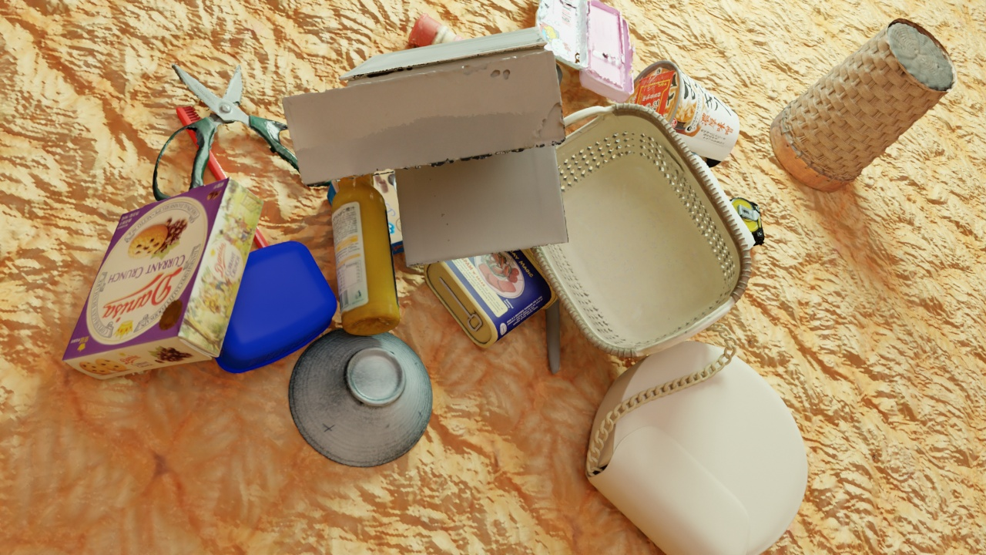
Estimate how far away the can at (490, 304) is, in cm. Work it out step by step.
Edges: (432, 263), (490, 346)
Real size ~ 10.6 cm
Size in pixels = sqrt((490 - 432)**2 + (346 - 263)**2) = 101 px
Focal length ~ 710 px
Depth = focal length * real size / size in pixels = 710 * 10.6 / 101 = 74.5 cm
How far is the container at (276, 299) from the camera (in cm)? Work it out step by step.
Edges: (296, 241), (254, 369)
Real size ~ 12.1 cm
Size in pixels = sqrt((296 - 254)**2 + (369 - 241)**2) = 135 px
Depth = focal length * real size / size in pixels = 710 * 12.1 / 135 = 63.6 cm
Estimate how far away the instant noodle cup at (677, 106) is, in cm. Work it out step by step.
Edges: (640, 72), (733, 147)
Real size ~ 15.7 cm
Size in pixels = sqrt((733 - 640)**2 + (147 - 72)**2) = 119 px
Depth = focal length * real size / size in pixels = 710 * 15.7 / 119 = 93.7 cm
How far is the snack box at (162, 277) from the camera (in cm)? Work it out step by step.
Edges: (216, 181), (136, 372)
Real size ~ 17.0 cm
Size in pixels = sqrt((216 - 136)**2 + (372 - 181)**2) = 207 px
Depth = focal length * real size / size in pixels = 710 * 17.0 / 207 = 58.3 cm
